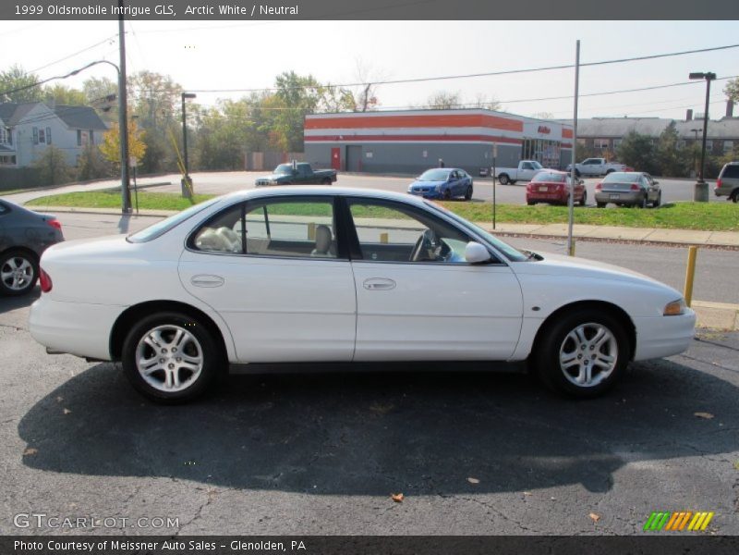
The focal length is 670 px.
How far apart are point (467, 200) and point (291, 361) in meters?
29.4

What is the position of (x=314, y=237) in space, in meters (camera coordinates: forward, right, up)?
(5.06, -0.42, 0.30)

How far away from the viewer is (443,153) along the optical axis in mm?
60062

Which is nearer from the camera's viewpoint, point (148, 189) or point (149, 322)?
point (149, 322)

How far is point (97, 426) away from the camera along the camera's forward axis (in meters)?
4.51

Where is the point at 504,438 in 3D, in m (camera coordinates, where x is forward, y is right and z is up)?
(4.39, 0.89, -1.06)

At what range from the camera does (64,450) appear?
4145mm

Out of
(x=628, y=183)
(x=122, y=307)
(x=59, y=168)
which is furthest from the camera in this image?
(x=59, y=168)

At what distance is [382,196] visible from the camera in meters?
5.13

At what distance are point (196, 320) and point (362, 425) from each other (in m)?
1.40

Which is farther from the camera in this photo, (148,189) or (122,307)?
(148,189)

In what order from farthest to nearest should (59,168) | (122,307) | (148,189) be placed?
(59,168)
(148,189)
(122,307)

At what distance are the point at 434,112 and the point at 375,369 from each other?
57.4m

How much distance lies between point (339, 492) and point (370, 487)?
18cm

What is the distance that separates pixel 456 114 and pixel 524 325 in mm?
55985

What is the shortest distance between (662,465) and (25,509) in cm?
359

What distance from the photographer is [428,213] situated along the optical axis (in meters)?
5.06

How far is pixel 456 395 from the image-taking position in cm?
519

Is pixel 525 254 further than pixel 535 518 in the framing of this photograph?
Yes

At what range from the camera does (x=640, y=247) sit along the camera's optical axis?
16734mm

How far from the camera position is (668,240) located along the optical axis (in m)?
17.8

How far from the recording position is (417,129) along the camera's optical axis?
60.9 meters

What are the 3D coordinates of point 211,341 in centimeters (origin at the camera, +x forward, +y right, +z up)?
(478, -113, -46)
